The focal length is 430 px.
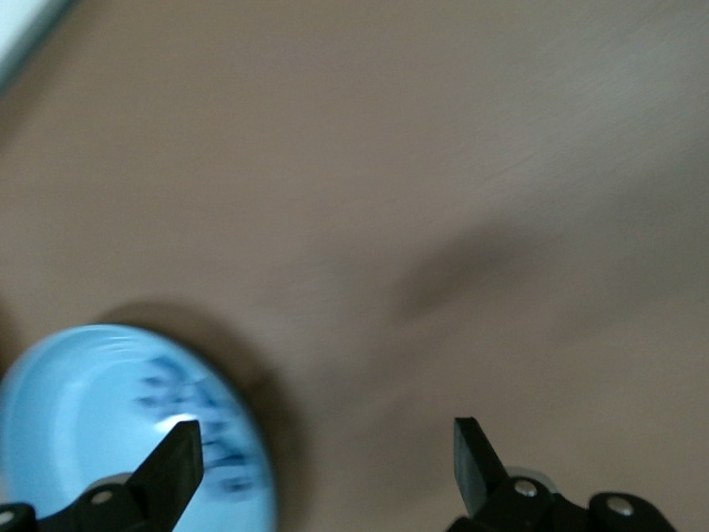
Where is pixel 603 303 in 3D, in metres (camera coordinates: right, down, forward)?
(0.118, 0.017, 0.204)

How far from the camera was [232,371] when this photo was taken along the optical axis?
0.869ft

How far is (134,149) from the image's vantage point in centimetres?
26.3

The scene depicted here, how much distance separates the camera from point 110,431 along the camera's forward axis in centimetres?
29.5

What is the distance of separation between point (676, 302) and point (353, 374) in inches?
6.41

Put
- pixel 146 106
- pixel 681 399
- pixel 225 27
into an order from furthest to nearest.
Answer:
pixel 146 106 > pixel 225 27 > pixel 681 399

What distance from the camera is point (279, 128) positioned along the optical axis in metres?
0.236

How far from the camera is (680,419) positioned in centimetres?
20.2

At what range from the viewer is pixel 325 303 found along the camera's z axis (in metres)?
0.243

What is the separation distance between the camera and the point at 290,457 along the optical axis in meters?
0.261

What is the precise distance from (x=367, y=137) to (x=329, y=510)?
0.722ft

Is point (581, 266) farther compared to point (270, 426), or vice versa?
point (270, 426)

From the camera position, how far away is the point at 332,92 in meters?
0.226

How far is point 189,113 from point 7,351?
234mm

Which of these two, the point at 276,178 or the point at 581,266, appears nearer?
the point at 581,266

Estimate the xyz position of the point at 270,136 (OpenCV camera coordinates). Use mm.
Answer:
(-48, -73, 238)

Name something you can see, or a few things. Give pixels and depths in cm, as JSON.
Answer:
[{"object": "blue plate", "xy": [67, 421], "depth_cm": 29.4}]

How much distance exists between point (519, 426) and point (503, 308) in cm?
6.3
